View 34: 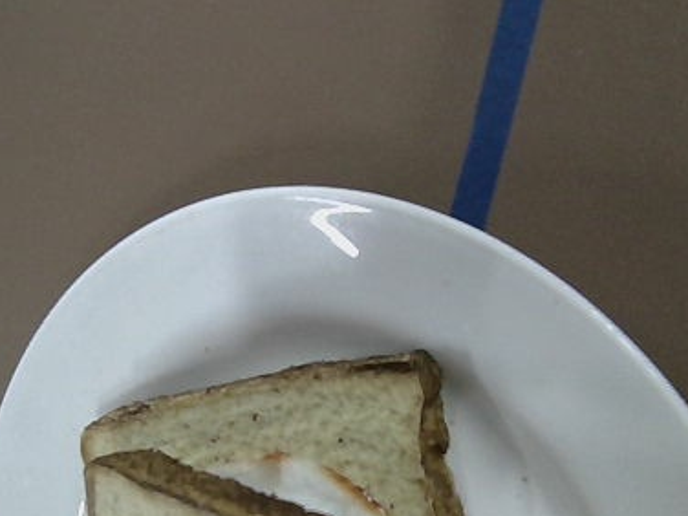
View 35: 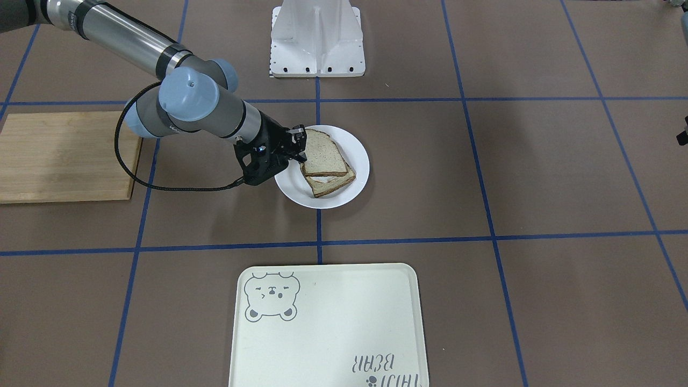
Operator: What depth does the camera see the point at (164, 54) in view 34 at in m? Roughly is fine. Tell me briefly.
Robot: 0.27 m, roughly.
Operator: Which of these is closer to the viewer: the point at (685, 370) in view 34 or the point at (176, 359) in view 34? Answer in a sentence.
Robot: The nearer one is the point at (685, 370) in view 34.
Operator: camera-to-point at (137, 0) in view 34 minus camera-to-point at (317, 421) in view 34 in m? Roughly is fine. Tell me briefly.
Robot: 0.07 m farther.
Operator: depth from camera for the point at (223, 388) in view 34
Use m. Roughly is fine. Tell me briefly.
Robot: 0.22 m, roughly.
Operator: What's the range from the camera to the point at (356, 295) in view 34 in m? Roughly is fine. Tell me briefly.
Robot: Somewhere near 0.21 m.
